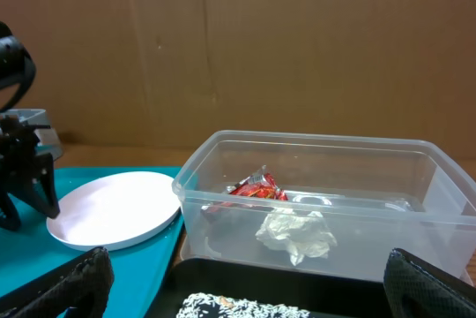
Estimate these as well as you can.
[INFO] lateral move to align with the tissue at <293, 233>: right: 2 inches
[INFO] the white plate at <121, 208> lateral offset from jaws: left: 8 inches
[INFO] forward distance from fingertips along the gripper's axis to the tissue at <293, 233>: 7 inches
[INFO] TCP approach distance the white plate at <121, 208>: 11 inches
